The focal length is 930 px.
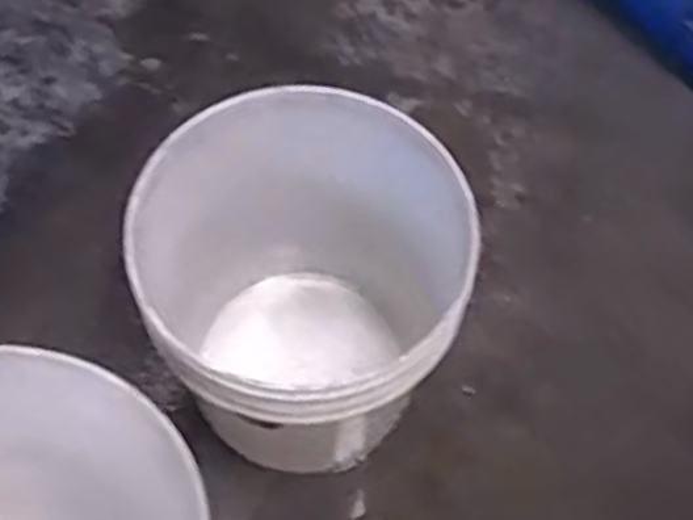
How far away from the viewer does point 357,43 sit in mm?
1402

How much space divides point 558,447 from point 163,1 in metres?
0.88

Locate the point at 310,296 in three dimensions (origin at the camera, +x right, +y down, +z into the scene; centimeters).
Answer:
(-4.7, 4.7, 120.6)

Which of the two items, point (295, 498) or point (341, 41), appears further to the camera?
point (341, 41)

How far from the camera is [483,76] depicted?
1.41m

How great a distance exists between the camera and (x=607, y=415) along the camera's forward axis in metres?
1.09

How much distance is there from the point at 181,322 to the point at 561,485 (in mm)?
497

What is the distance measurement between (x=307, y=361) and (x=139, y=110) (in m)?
0.47

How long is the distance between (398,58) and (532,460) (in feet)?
2.06

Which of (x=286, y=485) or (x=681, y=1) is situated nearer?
(x=286, y=485)

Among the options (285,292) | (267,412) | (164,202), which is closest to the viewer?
(267,412)

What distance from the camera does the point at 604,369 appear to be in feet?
3.69

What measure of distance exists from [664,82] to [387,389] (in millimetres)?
958

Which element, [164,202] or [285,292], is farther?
[285,292]

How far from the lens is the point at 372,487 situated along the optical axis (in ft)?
3.61

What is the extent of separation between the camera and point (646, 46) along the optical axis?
158.3 centimetres

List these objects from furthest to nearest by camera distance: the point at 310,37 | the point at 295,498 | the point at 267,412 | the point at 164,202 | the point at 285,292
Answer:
the point at 310,37, the point at 285,292, the point at 295,498, the point at 164,202, the point at 267,412

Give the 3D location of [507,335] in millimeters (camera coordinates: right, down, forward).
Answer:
(203, 95, 1175)

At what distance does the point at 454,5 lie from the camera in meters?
1.44

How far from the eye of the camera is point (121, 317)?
1.24 meters

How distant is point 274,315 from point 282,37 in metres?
0.46

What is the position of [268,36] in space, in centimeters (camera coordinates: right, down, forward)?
(-11.9, -34.2, 141.2)

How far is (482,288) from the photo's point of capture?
3.944ft
